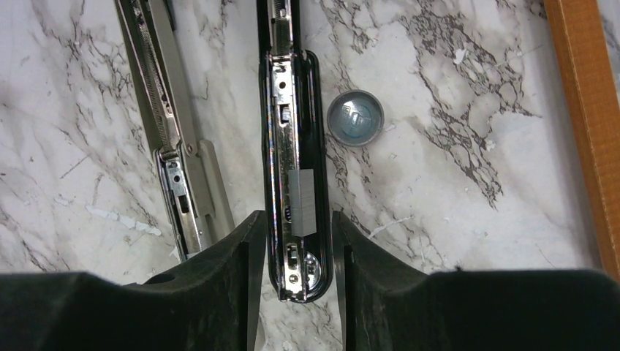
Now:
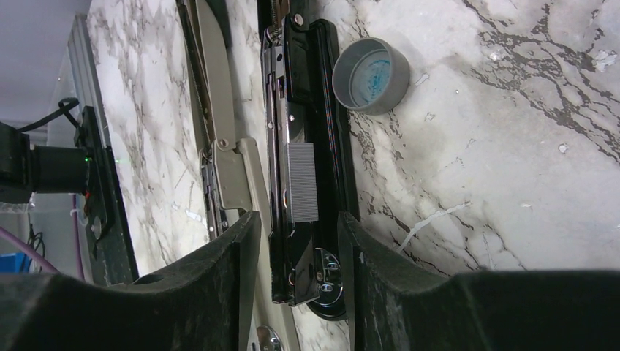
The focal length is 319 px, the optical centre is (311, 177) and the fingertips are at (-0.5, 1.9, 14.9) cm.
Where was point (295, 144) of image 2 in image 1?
[302, 170]
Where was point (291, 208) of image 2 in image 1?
[298, 223]
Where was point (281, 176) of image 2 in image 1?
[281, 194]
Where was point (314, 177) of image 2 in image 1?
[314, 198]
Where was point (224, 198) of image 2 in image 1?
[197, 205]
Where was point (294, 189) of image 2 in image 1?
[302, 209]
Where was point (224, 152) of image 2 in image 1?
[191, 157]
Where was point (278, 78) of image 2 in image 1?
[279, 104]
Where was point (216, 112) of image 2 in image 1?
[180, 111]
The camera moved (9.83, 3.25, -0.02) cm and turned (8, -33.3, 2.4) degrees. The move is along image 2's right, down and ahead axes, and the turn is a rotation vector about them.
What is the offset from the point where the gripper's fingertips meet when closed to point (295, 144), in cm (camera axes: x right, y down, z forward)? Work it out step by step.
Match in image 1: (302, 170)
Lens distortion: small
Corrected for the turn = (302, 170) rotated by (-8, 33.3, -2.4) degrees = (510, 215)
Disparity in x = 510 - 295 = 215 px
Pixels from centre = 510 - 311 = 199 px
Depth = (focal length * move right - pixels from centre * move ahead) / disparity = (319 * 9.83 - 199 * (-0.02)) / 215 = (3135.77 - (-3.98)) / 215 = 3139.75 / 215 = 14.6 cm
Right of the camera = (x - centre x) * depth / focal length = (295 - 311) * 14.6 / 319 = -0.7 cm
Down from the camera = (y - centre y) * depth / focal length = (144 - 177) * 14.6 / 319 = -1.5 cm
From the fingertips = (right, down, depth) - fingertips = (-0.7, -1.5, 14.6) - (-0.5, 1.9, 14.9) = (-0.2, -3.4, -0.3) cm
Is that point where the fingertips would close? no
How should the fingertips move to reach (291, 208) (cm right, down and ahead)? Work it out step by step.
Match in image 1: (298, 223)
Lens distortion: small
Corrected for the turn = (298, 223) rotated by (-8, 33.3, -2.4) degrees = (510, 279)
Disparity in x = 510 - 291 = 219 px
Pixels from centre = 510 - 311 = 199 px
Depth = (focal length * move right - pixels from centre * move ahead) / disparity = (319 * 9.83 - 199 * (-0.02)) / 219 = (3135.77 - (-3.98)) / 219 = 3139.75 / 219 = 14.3 cm
Right of the camera = (x - centre x) * depth / focal length = (291 - 311) * 14.3 / 319 = -0.9 cm
Down from the camera = (y - centre y) * depth / focal length = (208 - 177) * 14.3 / 319 = 1.4 cm
From the fingertips = (right, down, depth) - fingertips = (-0.9, 1.4, 14.3) - (-0.5, 1.9, 14.9) = (-0.4, -0.5, -0.6) cm
Is that point where the fingertips would close? yes
